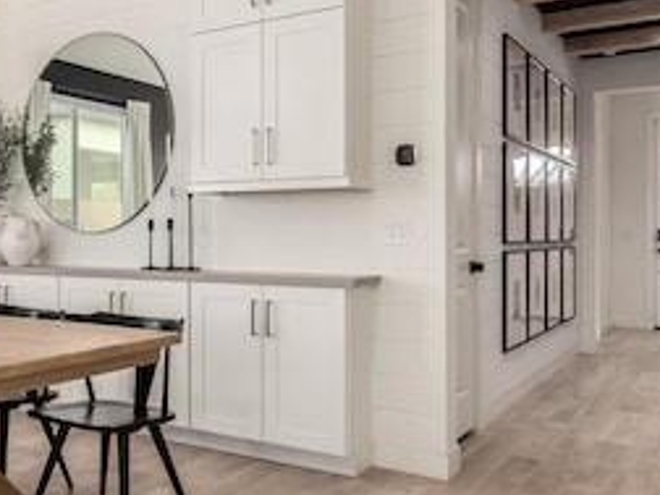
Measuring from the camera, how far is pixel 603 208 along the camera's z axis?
8.87 m

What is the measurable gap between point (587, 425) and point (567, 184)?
9.31 ft

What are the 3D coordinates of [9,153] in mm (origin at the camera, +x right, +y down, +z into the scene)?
(-2080, -618, 4934)

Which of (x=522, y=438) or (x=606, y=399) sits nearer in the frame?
(x=522, y=438)

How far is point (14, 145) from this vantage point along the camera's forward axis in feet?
16.4

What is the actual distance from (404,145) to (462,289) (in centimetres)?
96

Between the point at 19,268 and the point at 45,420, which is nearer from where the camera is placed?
the point at 45,420

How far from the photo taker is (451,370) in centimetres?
396

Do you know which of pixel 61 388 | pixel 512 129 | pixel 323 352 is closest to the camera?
pixel 323 352

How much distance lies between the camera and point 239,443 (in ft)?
13.5

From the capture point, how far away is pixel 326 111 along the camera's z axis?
3.83 metres

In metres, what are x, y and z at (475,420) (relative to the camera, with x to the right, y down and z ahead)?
(0.76, 0.96, 4.81)

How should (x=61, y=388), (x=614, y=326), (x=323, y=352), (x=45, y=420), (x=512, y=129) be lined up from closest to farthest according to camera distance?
(x=45, y=420), (x=323, y=352), (x=61, y=388), (x=512, y=129), (x=614, y=326)

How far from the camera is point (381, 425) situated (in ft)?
13.2

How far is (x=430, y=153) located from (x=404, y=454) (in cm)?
141

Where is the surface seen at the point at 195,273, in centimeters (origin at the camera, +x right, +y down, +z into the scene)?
(-70, 14, 409)

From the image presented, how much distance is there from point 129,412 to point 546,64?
190 inches

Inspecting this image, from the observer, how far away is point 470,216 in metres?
4.65

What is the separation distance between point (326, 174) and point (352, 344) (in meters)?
0.80

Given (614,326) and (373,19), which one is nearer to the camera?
(373,19)

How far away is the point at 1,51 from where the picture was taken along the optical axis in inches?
208

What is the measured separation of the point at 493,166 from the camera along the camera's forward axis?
5204 mm

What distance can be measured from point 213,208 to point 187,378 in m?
1.01
